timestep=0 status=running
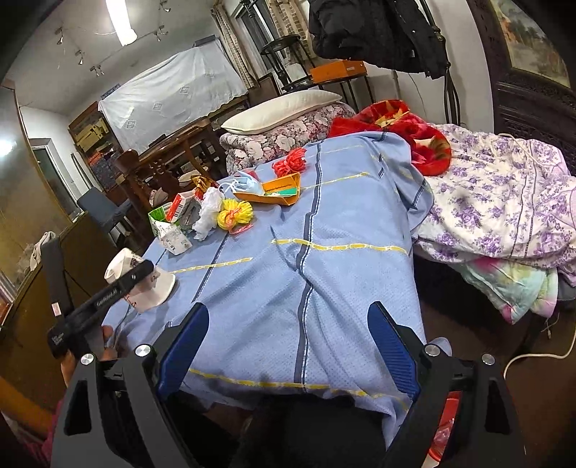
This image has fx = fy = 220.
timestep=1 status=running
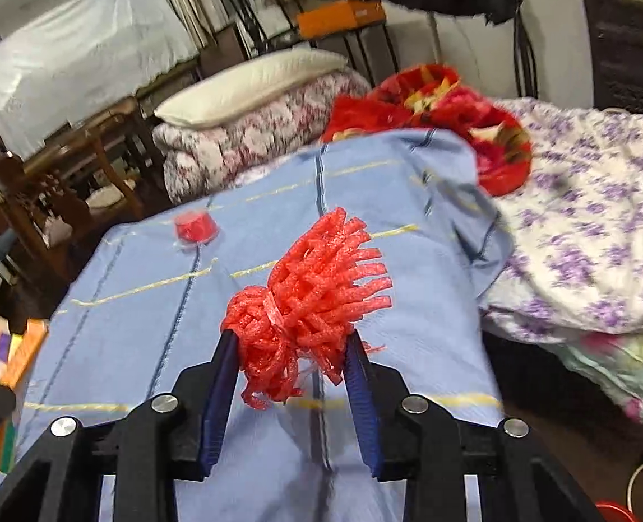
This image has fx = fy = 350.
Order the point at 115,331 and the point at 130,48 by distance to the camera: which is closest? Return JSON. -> {"value": "point at 115,331"}
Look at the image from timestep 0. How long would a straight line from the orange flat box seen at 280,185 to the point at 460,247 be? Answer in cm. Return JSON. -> {"value_cm": 38.4}
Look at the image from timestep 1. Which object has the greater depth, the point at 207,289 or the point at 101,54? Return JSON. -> {"value": "point at 101,54"}
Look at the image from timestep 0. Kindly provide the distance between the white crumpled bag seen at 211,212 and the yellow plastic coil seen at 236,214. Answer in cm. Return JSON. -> {"value_cm": 3.9}
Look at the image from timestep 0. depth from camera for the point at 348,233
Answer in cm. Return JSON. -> {"value_cm": 22.9}
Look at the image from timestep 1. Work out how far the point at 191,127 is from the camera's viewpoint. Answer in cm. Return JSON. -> {"value_cm": 99.5}
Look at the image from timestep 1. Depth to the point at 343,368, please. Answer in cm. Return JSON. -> {"value_cm": 11.7}
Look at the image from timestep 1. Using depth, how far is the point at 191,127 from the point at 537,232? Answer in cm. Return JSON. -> {"value_cm": 100.0}
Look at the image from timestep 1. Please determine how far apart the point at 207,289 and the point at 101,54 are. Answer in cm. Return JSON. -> {"value_cm": 321.5}
